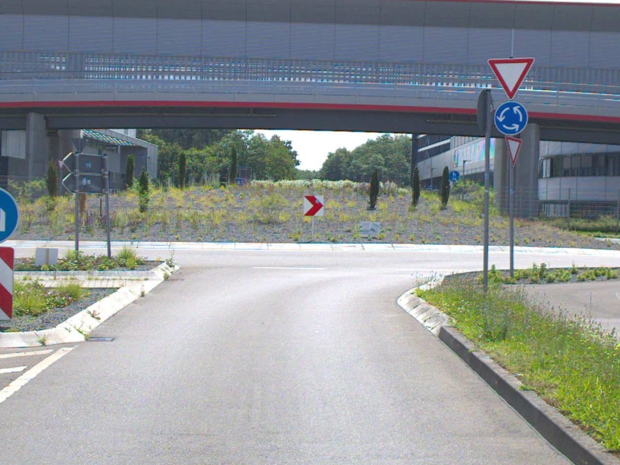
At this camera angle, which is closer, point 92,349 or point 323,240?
point 92,349

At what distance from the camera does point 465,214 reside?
5130cm

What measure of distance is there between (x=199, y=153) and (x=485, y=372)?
47.1 meters

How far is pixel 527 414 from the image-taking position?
40.7 ft

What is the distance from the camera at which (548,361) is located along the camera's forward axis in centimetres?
1431

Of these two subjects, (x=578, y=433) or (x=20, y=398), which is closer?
(x=578, y=433)

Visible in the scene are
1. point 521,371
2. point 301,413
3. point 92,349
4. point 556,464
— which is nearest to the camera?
point 556,464

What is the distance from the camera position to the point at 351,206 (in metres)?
51.7

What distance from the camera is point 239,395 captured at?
523 inches

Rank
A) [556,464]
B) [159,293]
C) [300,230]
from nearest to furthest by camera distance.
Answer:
[556,464], [159,293], [300,230]

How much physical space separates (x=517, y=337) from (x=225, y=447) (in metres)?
6.29

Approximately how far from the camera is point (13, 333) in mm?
17585

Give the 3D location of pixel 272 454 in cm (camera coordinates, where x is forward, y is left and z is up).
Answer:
(1043, 22, -131)

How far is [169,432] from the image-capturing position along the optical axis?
1126 centimetres

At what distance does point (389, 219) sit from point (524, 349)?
29.7 m

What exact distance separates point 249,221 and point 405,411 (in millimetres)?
34473

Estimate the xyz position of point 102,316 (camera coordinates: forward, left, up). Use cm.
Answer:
(1995, 237, -95)

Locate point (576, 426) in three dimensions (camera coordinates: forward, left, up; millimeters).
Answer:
(10764, -1637, -1187)

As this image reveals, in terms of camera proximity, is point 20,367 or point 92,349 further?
point 92,349

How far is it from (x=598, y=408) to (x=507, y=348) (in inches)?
163

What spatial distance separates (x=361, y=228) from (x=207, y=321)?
83.6 ft

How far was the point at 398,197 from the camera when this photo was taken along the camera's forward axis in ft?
182

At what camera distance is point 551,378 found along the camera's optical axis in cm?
1313
